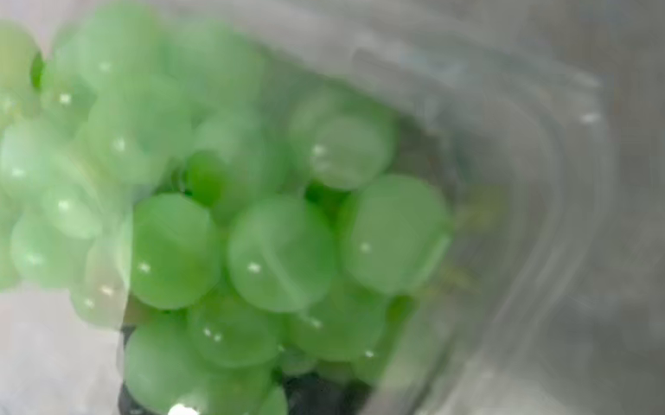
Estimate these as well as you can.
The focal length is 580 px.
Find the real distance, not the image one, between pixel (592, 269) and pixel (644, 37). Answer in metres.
around 0.042 m
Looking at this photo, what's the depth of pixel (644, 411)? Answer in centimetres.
around 13.0 cm
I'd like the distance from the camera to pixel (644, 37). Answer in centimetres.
around 12.9 cm
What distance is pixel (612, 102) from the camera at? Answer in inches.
around 5.2 in
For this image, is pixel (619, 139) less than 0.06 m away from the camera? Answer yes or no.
no
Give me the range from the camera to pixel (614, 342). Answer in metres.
around 0.132 m
